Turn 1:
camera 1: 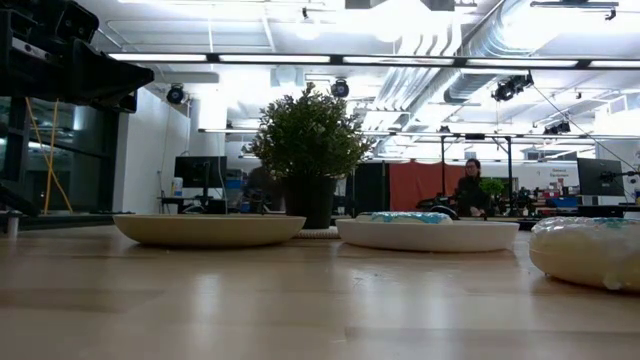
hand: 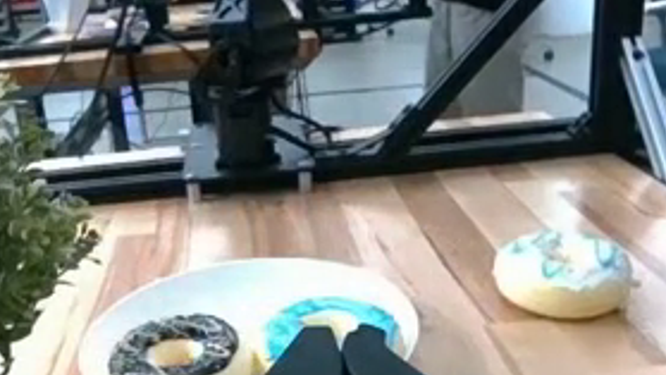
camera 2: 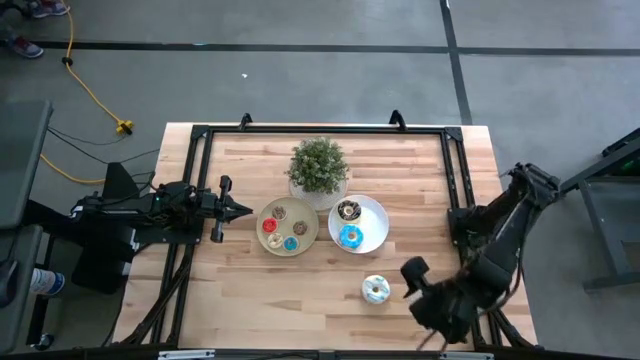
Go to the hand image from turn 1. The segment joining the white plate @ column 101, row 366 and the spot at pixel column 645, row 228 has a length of 0.423 metres.
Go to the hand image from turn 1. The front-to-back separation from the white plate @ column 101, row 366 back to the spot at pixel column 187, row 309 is 0.089 metres.
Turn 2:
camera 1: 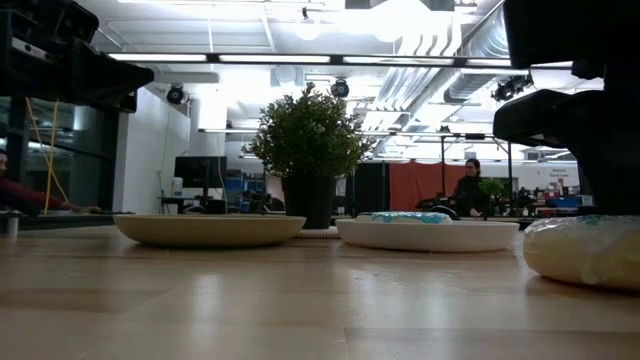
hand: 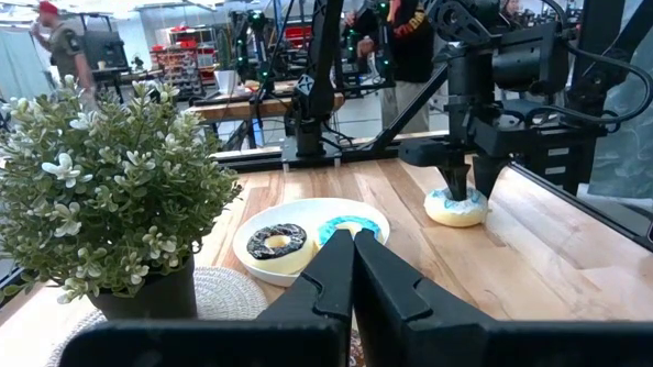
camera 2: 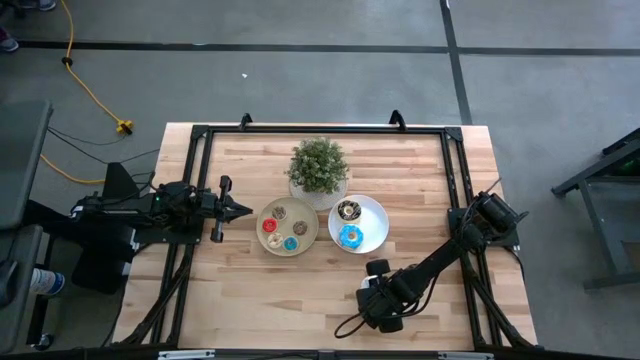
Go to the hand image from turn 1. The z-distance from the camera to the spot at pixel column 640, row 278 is 0.531 metres.
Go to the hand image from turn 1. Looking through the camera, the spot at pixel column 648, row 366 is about 0.429 metres away.
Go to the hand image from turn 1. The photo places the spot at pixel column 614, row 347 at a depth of 0.449 metres.
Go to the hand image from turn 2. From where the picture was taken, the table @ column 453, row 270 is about 0.386 metres away.
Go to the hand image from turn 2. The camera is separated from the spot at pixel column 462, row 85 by 0.448 metres.
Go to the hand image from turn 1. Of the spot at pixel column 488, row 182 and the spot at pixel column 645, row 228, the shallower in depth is the spot at pixel column 645, row 228.
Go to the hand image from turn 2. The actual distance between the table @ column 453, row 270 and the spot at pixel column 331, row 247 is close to 0.335 metres.
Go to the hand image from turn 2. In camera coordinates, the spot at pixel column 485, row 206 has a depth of 0.477 metres.
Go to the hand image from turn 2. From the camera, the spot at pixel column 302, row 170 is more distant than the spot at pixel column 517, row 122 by 0.325 metres.
